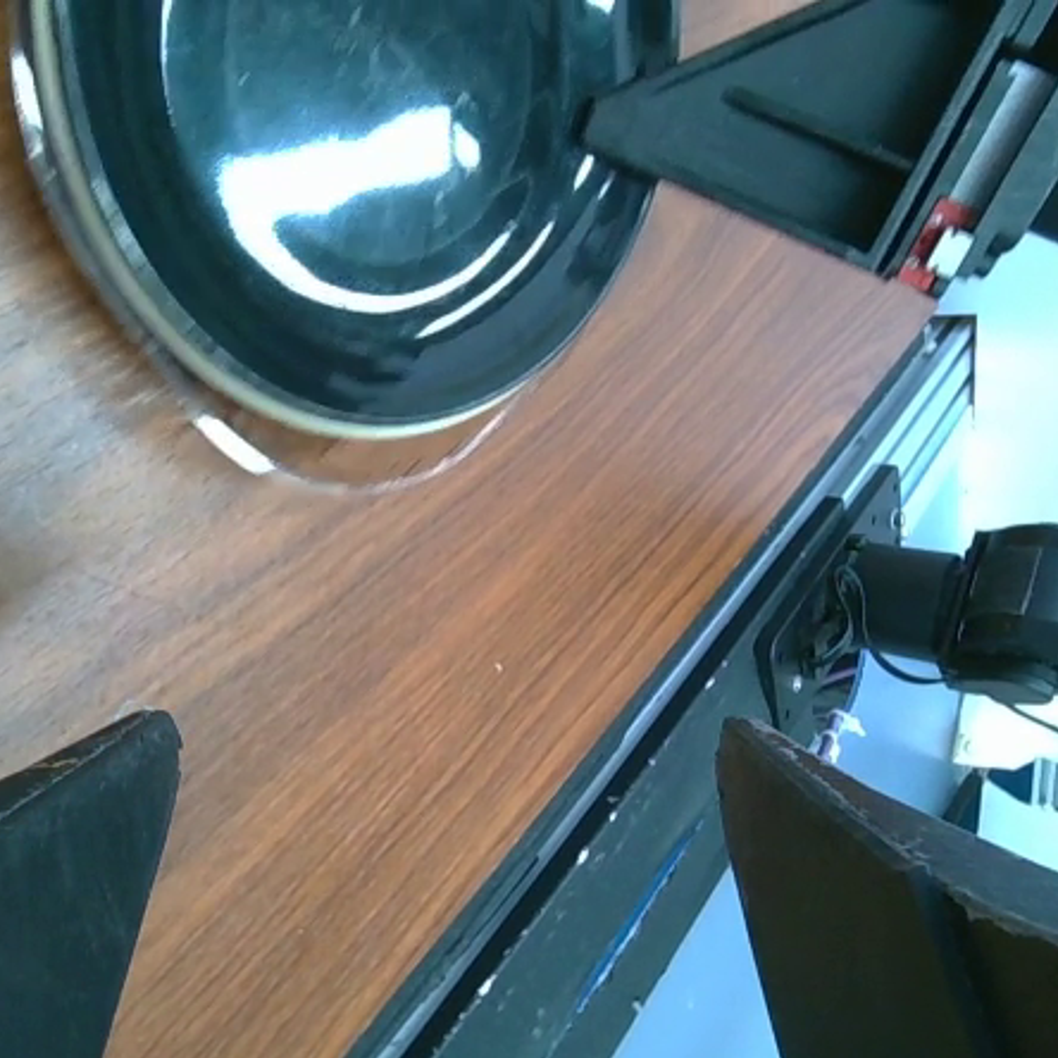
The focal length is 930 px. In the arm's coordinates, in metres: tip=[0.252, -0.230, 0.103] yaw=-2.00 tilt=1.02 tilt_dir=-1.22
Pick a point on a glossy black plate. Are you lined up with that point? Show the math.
Glossy black plate: pixel (351, 208)
Spot straight below the gripper: (138, 631)
Offset right in the picture ~ 0.047 m
Offset up in the picture ~ 0.094 m
Picture right, in the arm's axes = (cos(yaw), sin(yaw)) = (cos(-2.00), sin(-2.00)) = (-0.416, -0.909)
Picture up, in the arm's axes = (-sin(yaw), cos(yaw)) = (0.909, -0.416)
Move = offset right * picture right + offset up * picture up = 0.047 * (-0.416, -0.909) + 0.094 * (0.909, -0.416) = (0.066, -0.082) m
Target = tip + move = (0.252, -0.230) + (0.066, -0.082) = (0.318, -0.312) m
Length of the move = sqrt(0.066**2 + (-0.082)**2) = 0.105 m
Lined up (within 0.02 m)? 0.105 >= 0.02, so no
